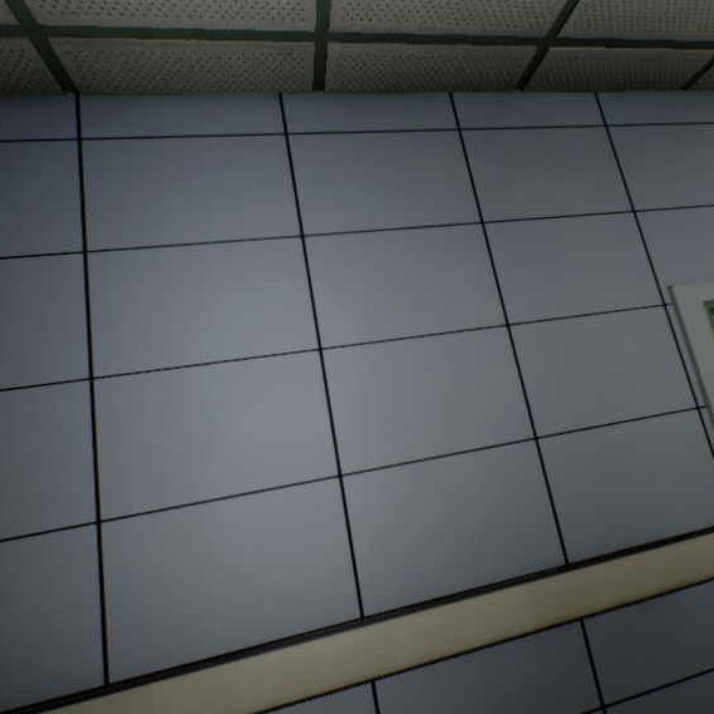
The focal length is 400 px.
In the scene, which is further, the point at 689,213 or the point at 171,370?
the point at 689,213

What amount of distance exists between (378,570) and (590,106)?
244 cm

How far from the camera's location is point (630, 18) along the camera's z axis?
1724mm

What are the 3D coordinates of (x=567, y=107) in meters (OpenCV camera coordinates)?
(1.08, -1.27, 2.05)

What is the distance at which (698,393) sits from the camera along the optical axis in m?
1.79

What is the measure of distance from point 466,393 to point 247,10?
5.34 ft

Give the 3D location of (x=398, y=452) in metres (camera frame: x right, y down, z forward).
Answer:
(0.16, 0.37, 1.53)

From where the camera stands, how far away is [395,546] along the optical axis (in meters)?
1.45

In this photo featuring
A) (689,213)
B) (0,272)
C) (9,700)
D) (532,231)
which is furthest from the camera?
(689,213)

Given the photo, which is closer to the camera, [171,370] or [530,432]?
[171,370]

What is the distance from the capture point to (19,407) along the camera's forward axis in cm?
138

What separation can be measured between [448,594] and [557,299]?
1305 millimetres

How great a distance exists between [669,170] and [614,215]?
0.47m

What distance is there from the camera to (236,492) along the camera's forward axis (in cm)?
142

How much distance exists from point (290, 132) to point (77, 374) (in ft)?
4.28

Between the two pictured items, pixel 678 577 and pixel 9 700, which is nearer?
pixel 9 700

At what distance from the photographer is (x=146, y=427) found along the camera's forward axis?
1.43 m

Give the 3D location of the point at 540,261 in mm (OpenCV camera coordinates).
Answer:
(836, -432, 1821)

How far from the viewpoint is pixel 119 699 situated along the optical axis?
46.9 inches

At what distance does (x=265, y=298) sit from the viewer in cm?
160

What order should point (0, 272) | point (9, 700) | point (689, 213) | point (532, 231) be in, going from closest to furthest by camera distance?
point (9, 700) → point (0, 272) → point (532, 231) → point (689, 213)

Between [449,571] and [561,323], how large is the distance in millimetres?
1138

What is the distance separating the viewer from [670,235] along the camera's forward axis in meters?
1.97
